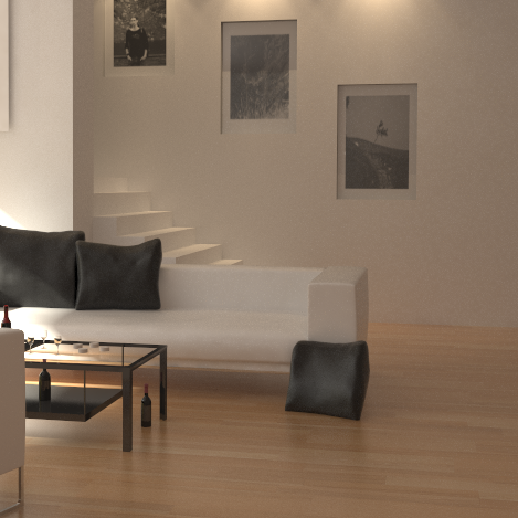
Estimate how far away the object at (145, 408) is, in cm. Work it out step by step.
Endpoints: (146, 383), (145, 427)
Real span ≈ 24.1 cm
Apparent span = √((146 - 145)² + (427 - 383)²) = 44 px
Focal length ≈ 980 px
Distance = focal length · real span / apparent span = 980 · 24.1 / 44 = 536.8 cm
